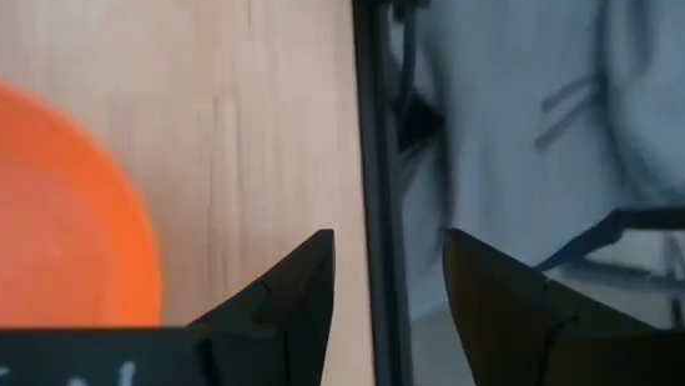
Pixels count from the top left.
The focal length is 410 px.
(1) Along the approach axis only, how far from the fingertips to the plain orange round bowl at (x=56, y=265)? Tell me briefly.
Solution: About 2.1 cm along the axis.
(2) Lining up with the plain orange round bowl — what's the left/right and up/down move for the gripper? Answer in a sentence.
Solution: The move is 11.2 cm left and 1.8 cm down.
